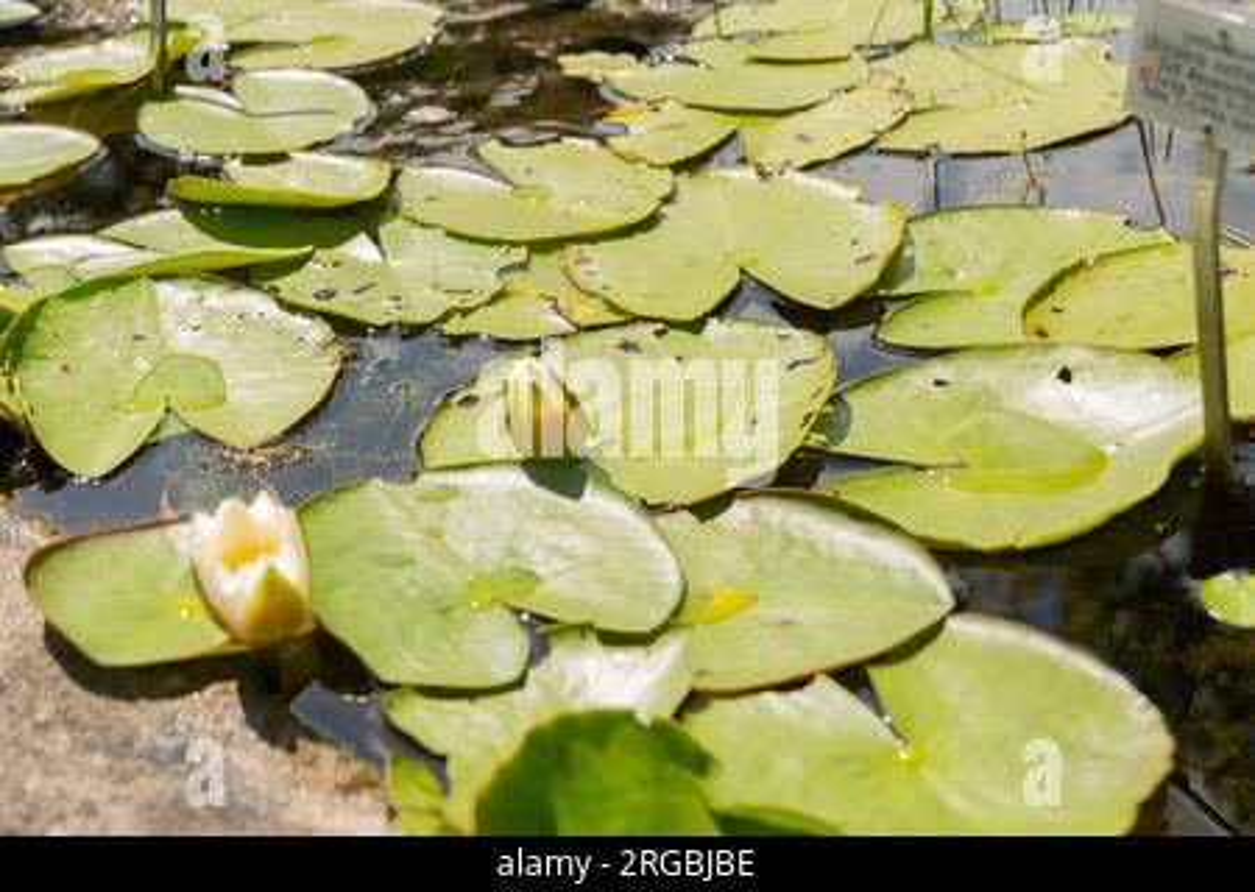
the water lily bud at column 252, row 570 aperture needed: 4.4 cm.
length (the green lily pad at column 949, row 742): 19.0 cm.
